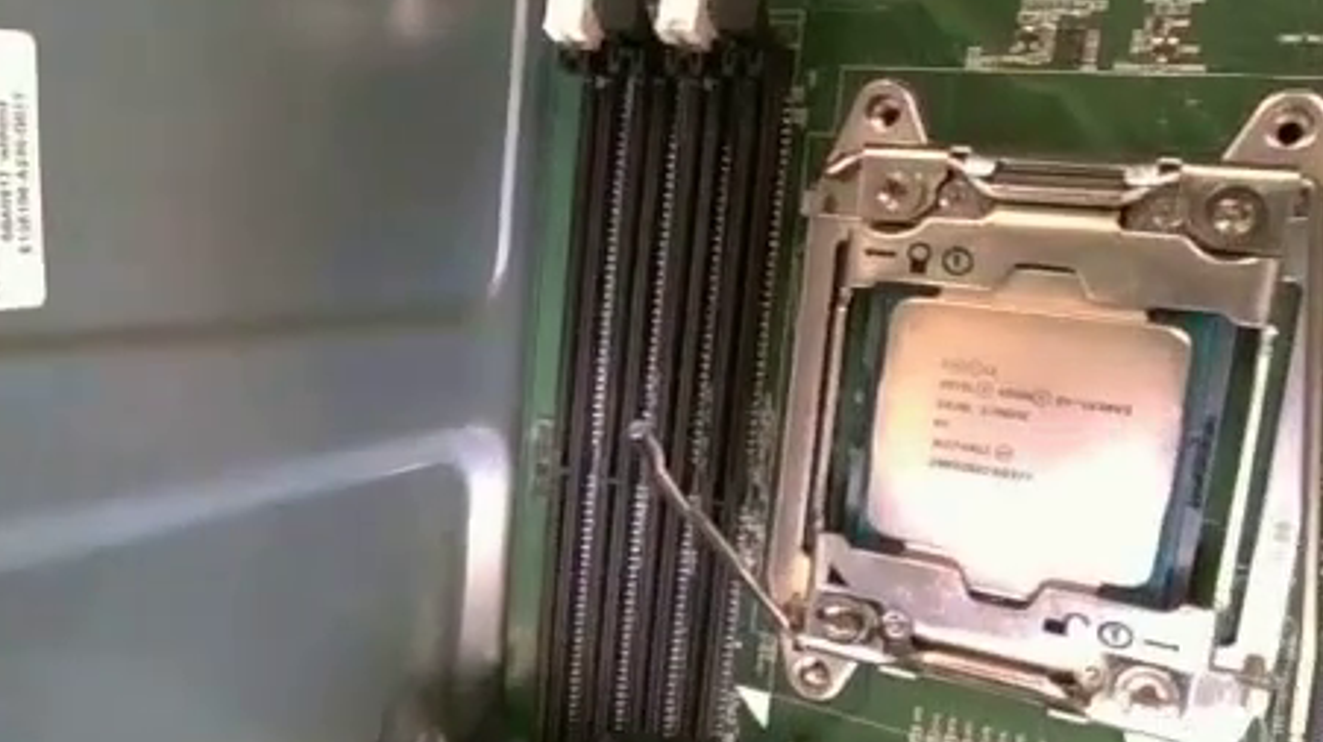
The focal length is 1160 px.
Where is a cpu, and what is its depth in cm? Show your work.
Location: (1045, 438)
Edges: (873, 426), (1175, 474)
Size in the image = √((1175 − 873)² + (474 − 426)²) = 306 px
True size ≈ 4.3 cm
Distance = focal length × true size ÷ size in the image = 1160 × 4.3 ÷ 306 = 16.3 cm
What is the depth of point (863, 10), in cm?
18.2
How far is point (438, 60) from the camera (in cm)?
18.7
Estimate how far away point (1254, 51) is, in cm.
15.7
